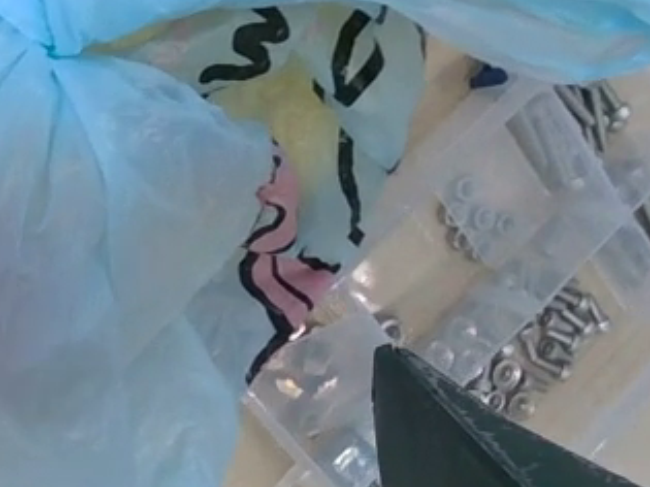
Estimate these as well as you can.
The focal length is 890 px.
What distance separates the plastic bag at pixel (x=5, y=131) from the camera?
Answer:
Around 0.166 m.
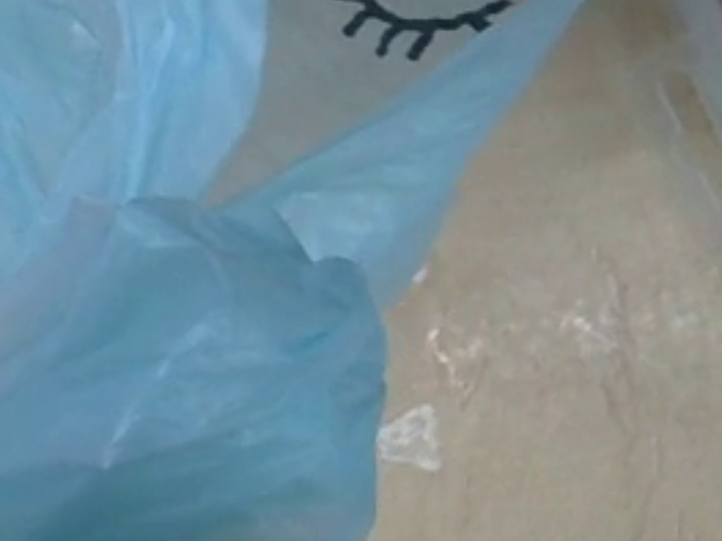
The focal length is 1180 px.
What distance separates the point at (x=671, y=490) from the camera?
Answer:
Around 0.310 m.
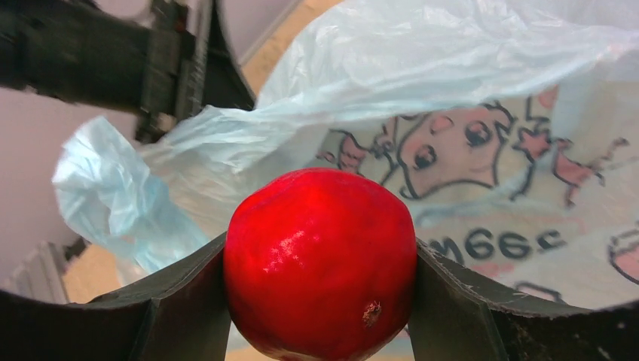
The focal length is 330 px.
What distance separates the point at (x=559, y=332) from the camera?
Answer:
Around 0.048 m.
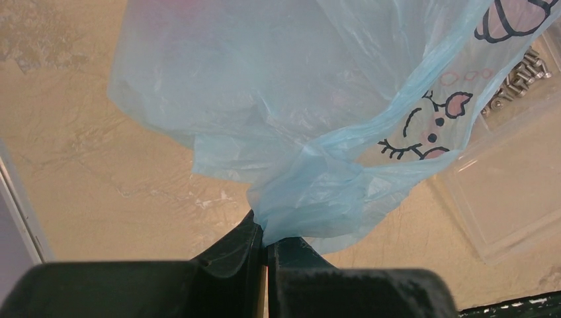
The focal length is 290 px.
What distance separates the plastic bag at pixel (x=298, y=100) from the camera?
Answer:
Around 0.261 m.
